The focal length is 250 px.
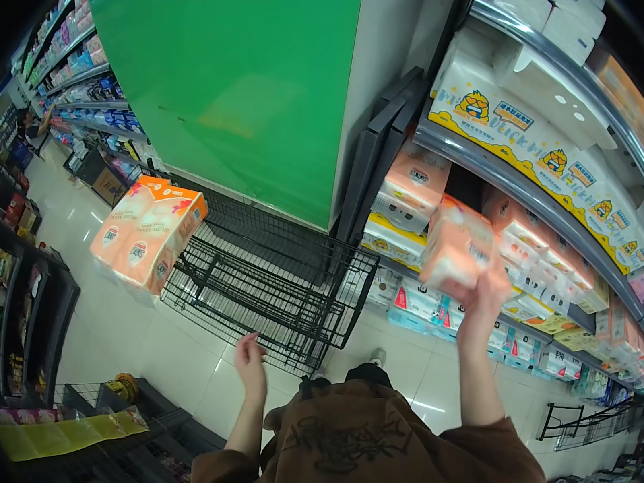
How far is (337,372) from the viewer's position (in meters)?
1.36

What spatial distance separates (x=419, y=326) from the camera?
128.0 centimetres

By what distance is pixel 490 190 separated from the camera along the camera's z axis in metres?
0.67

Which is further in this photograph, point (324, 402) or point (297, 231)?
point (297, 231)

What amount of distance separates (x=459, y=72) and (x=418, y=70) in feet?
1.47

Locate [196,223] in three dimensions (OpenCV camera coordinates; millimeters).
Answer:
(-383, -61, 685)

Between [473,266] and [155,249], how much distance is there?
69.3 cm

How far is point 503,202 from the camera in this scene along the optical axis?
22.09 inches

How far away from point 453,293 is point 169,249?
66.8 centimetres

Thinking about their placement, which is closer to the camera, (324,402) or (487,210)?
(324,402)

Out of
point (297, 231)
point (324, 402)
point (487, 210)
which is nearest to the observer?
point (324, 402)

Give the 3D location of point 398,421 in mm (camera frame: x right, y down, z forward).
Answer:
(118, 279, 296)

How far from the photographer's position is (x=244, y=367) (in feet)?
1.40

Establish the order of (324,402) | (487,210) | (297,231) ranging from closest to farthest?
(324,402), (487,210), (297,231)

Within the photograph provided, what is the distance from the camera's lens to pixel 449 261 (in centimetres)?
33.9

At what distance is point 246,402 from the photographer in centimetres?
39.2

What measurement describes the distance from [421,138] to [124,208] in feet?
2.77

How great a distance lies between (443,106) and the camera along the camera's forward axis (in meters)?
0.38

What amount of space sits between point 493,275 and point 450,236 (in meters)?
0.10

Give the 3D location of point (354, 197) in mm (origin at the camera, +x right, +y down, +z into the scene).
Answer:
(91, -123, 681)

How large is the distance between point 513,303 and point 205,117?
1533mm

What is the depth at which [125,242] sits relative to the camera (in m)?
0.52
